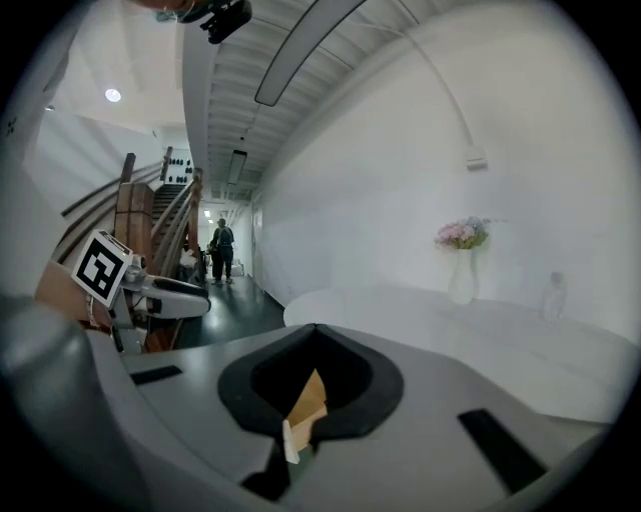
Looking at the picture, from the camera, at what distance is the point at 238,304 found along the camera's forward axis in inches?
89.32

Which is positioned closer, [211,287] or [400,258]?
[400,258]

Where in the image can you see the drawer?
[309,399]

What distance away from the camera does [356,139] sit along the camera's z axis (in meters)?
0.942

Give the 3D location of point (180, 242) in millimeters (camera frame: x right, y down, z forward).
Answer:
(-2002, -147, 1737)

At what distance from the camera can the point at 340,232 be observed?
3.679ft

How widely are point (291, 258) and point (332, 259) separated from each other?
2.433 ft

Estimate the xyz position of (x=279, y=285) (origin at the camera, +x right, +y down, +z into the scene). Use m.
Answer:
(-0.577, 0.485, 2.159)

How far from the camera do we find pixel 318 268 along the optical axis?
4.436ft

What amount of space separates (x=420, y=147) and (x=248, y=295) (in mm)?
3154

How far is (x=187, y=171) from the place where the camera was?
3.773 m

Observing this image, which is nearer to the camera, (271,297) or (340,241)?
(340,241)

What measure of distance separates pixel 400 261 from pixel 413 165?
1.679 feet

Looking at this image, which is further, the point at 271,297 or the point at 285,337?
the point at 271,297

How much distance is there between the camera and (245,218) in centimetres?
424.8

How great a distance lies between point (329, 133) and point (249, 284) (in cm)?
345.0

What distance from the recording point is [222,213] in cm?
450.1

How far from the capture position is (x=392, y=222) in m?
0.773
